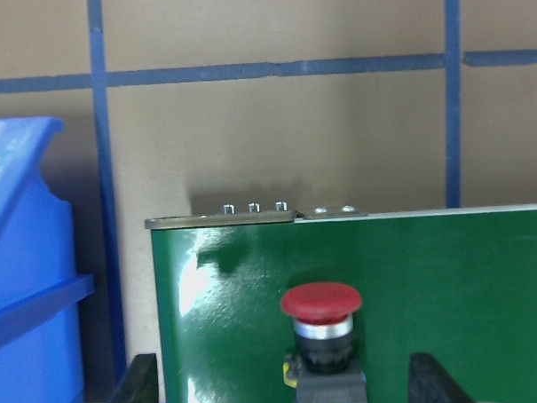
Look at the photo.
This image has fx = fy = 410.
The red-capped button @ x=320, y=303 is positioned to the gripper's right.
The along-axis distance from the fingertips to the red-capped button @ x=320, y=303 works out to 5.4 centimeters.
